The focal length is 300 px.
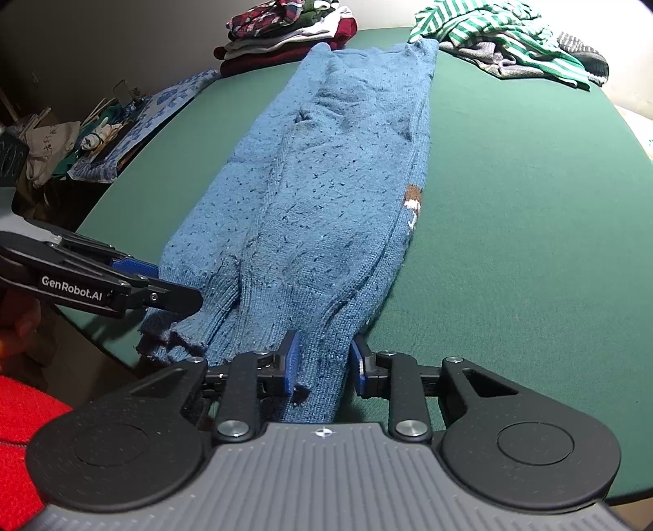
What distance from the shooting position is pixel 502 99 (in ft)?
0.93

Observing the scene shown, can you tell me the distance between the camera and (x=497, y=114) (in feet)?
0.88

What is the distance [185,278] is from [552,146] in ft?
1.15

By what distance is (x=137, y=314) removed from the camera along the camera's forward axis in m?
0.23

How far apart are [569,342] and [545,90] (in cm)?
35.3

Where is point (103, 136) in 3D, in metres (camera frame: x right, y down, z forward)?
(-0.649, -0.373, 0.657)

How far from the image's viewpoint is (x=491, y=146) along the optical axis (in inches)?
9.45

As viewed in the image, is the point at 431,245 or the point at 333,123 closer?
the point at 431,245

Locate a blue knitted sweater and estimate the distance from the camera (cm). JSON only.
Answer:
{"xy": [326, 184], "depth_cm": 22.4}

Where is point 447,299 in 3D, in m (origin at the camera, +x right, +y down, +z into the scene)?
(0.075, 0.021, 0.174)

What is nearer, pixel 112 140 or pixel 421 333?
pixel 421 333

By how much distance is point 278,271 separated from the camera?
187 millimetres

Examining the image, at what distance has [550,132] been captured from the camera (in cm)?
23.4

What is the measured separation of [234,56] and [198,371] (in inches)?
26.13

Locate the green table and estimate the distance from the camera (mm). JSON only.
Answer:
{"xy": [511, 224], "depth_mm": 190}

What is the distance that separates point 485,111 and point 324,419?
1.098 ft

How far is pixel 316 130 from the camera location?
0.27 metres

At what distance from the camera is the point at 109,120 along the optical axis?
72.4 centimetres

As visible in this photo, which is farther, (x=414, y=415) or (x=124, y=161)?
(x=124, y=161)

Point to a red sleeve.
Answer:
(21, 429)
